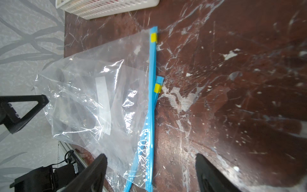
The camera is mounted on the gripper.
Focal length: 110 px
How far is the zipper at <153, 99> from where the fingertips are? It's 10.1 cm.
